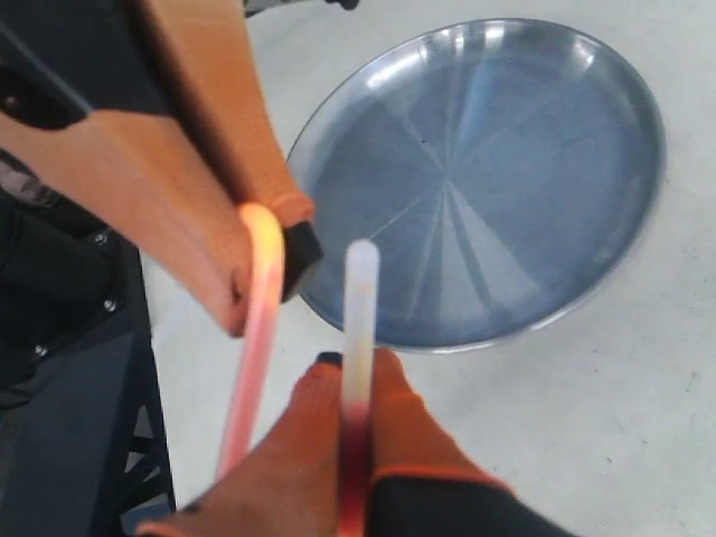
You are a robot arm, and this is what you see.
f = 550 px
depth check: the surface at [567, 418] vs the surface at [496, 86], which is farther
The surface at [496, 86]
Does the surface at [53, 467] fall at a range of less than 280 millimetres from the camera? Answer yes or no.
No
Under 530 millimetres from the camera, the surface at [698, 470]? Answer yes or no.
Yes
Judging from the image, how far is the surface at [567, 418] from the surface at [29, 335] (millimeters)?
Around 382 millimetres
